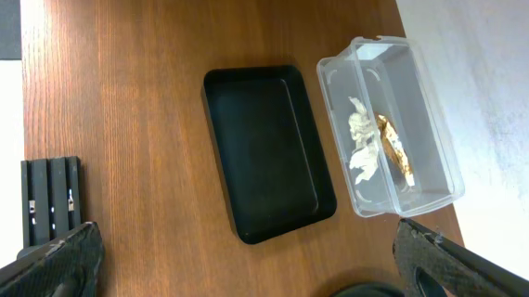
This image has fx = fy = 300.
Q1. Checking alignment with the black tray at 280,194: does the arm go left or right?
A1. From the hand's current position, the black tray at 280,194 is to the right.

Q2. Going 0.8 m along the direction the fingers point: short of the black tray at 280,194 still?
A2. no

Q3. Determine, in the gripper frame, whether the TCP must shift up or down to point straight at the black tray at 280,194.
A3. To aim directly at the black tray at 280,194, the end effector must shift, in its own frame, down.

